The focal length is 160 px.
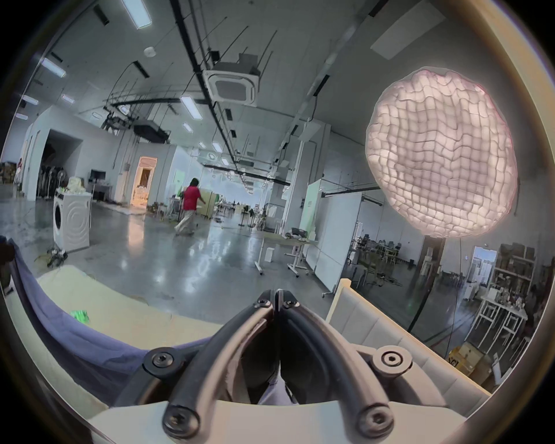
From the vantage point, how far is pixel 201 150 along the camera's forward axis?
6771mm

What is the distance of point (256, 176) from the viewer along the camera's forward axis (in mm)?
7039

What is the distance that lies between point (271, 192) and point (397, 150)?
21.985ft

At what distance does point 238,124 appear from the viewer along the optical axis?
22.057 ft

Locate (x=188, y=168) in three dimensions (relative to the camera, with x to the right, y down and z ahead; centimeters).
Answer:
(-411.5, -246.0, 655.7)

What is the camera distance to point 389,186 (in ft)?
2.547

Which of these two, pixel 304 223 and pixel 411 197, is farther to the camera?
pixel 304 223

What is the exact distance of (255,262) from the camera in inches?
133.24

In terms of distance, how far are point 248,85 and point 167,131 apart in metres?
5.537

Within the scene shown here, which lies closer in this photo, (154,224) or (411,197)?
(411,197)

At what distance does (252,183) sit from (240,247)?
3.590 m

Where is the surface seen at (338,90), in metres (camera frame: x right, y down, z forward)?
(1.818, -3.938, 3.651)

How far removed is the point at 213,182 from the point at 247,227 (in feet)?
8.292

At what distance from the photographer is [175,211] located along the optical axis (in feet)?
18.368

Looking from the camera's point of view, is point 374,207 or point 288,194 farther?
point 374,207

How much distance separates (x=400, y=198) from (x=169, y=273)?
2.746 meters

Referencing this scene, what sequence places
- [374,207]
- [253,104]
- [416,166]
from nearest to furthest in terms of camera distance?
1. [416,166]
2. [253,104]
3. [374,207]

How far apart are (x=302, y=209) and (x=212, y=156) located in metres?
4.794

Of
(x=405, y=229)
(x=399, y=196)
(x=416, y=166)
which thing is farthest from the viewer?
(x=405, y=229)

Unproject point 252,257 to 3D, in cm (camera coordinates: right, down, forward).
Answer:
(-59.3, 83.5, 376.0)

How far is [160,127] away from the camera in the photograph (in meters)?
5.032

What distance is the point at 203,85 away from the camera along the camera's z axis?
262.4cm

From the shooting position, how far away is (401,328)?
450mm
